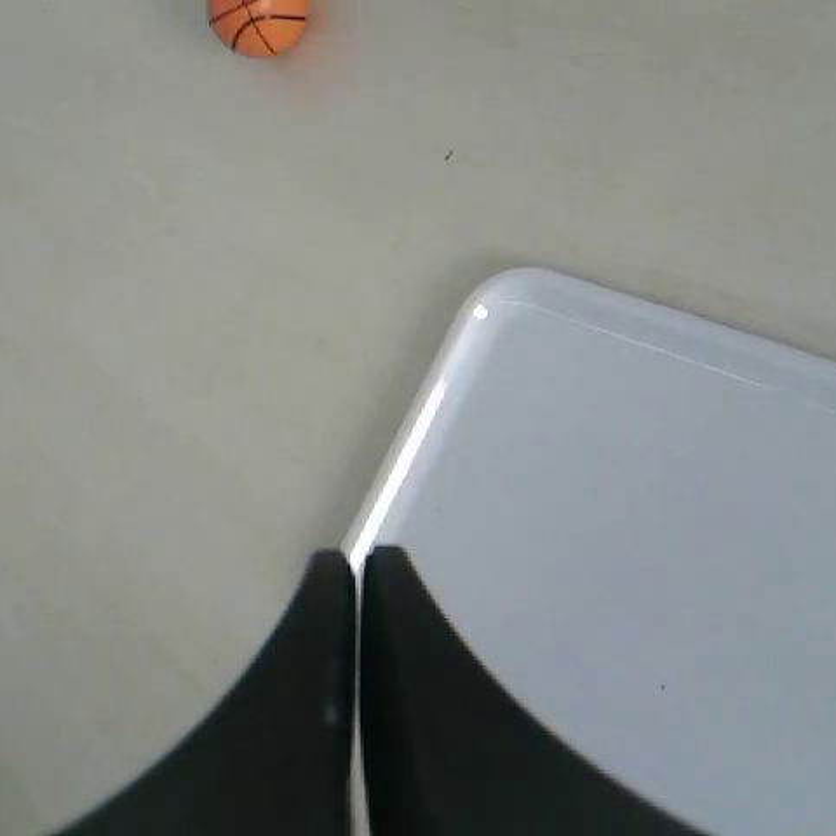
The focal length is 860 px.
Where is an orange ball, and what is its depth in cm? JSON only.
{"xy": [253, 26], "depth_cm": 47.9}
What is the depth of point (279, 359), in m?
0.456
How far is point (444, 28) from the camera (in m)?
0.460
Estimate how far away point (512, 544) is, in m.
0.354
